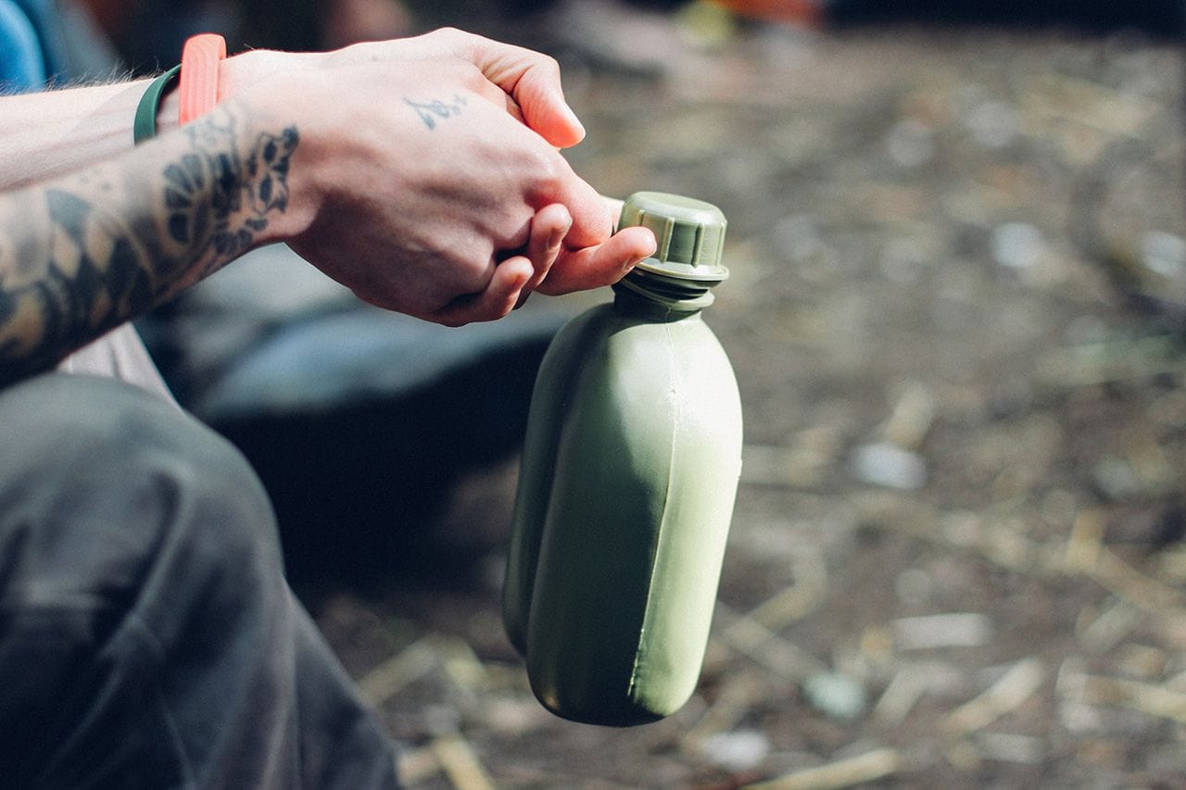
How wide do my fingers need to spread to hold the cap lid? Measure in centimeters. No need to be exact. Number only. 3
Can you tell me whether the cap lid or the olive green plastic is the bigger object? olive green plastic
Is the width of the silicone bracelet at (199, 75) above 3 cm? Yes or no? no
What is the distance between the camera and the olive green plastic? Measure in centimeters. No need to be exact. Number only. 68
